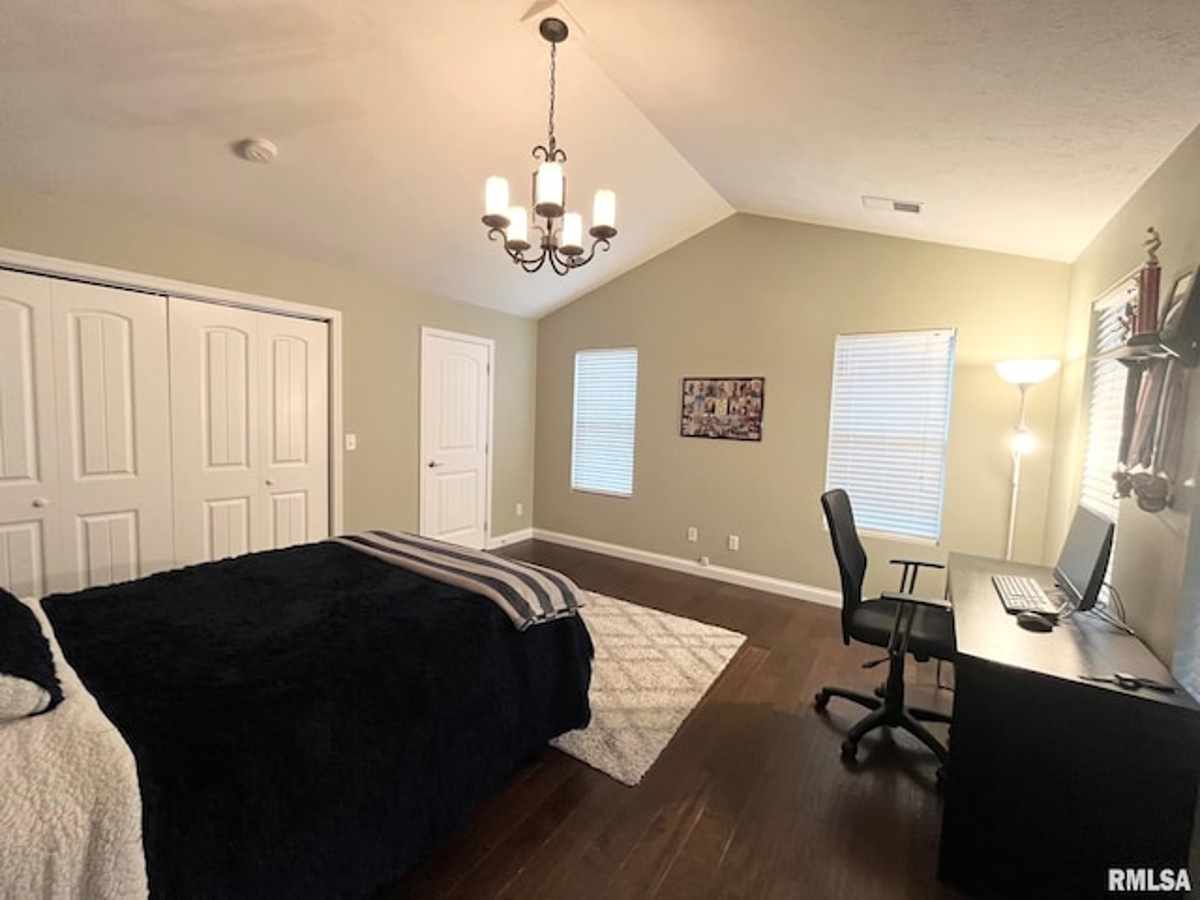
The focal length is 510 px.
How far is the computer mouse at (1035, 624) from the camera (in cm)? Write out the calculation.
Edges: (1016, 617), (1054, 627)
Physical span ~ 13.7 cm
Span in pixels = sqrt((1054 - 1016)**2 + (627 - 617)**2) = 39 px
Distance from the camera = focal length * physical span / span in pixels = 510 * 13.7 / 39 = 179.2 cm
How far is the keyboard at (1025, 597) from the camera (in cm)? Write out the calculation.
Edges: (992, 577), (1058, 613)
Physical span ~ 30.7 cm
Span in pixels = sqrt((1058 - 992)**2 + (613 - 577)**2) = 75 px
Distance from the camera = focal length * physical span / span in pixels = 510 * 30.7 / 75 = 208.8 cm
